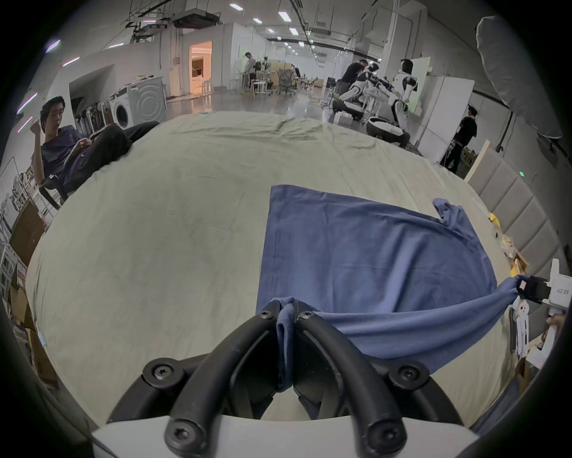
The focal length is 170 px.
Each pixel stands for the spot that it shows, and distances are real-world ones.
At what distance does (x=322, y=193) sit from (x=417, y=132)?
3.745 m

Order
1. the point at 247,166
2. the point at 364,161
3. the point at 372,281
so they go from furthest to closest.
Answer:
the point at 364,161, the point at 247,166, the point at 372,281

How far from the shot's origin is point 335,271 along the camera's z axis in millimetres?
214

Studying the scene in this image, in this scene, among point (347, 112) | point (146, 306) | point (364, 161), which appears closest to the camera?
point (146, 306)

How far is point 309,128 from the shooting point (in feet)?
1.950

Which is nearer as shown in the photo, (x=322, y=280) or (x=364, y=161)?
(x=322, y=280)

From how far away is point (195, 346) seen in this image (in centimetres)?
13.7

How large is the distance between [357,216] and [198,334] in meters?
0.300

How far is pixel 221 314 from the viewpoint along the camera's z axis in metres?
0.165

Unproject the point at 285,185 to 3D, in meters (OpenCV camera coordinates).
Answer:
(-0.001, -0.086, 0.321)

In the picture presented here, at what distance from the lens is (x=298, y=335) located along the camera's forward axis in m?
0.078

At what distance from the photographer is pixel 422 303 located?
18.8cm

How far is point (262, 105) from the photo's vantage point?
3076mm

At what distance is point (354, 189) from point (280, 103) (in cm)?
420.7

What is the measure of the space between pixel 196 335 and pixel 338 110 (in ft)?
12.791

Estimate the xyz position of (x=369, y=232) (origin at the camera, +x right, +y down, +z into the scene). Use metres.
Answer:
(0.142, 0.005, 0.268)

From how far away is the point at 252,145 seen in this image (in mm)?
430

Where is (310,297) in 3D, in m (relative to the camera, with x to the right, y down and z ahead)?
(0.028, 0.079, 0.187)

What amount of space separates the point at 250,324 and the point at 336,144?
0.583 metres

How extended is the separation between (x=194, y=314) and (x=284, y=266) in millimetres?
125

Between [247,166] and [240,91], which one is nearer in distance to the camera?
[247,166]

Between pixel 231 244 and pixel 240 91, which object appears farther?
pixel 240 91

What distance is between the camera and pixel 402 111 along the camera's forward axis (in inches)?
68.61
